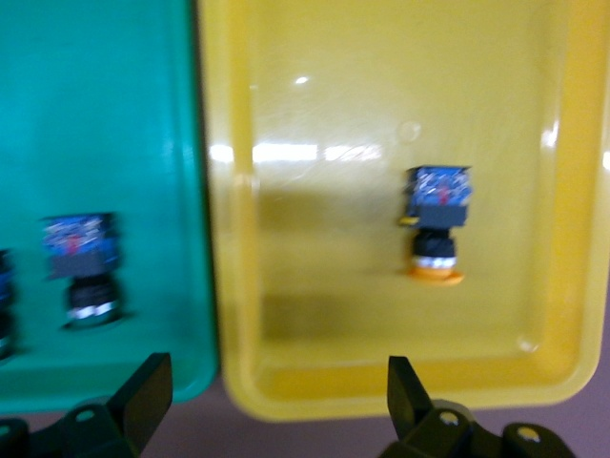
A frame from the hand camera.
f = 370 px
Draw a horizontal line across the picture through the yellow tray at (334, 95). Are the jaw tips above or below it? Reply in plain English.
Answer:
In the picture, the jaw tips are below the yellow tray at (334, 95).
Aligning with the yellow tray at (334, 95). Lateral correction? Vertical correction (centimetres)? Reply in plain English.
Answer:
3.0 cm to the right and 14.0 cm up, then it's aligned.
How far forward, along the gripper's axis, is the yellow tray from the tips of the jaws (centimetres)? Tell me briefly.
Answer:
That'd be 10.4 cm.
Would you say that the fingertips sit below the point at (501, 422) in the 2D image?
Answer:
No.
